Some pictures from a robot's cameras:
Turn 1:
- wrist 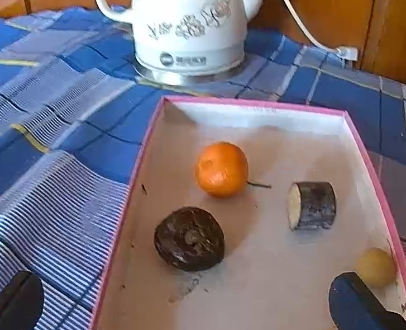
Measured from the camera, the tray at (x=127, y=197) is 0.229 metres away.
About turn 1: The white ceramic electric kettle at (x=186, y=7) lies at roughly 0.360 metres from the camera.
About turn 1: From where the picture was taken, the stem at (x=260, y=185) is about 0.281 metres away.
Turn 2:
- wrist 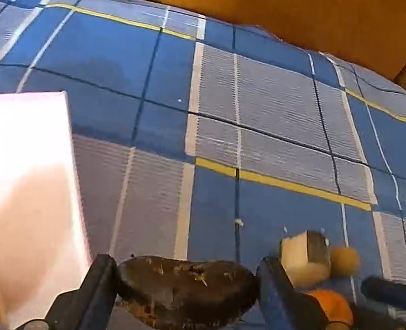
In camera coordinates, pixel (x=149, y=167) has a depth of 0.227 metres.
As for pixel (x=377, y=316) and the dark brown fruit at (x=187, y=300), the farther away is pixel (x=377, y=316).
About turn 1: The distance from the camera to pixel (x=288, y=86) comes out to 0.419 metres.
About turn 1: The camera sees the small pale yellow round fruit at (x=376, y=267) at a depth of 0.200 metres.
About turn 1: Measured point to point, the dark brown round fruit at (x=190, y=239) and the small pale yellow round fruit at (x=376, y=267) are 0.125 metres apart.
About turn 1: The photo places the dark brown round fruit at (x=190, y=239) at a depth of 0.210 metres.
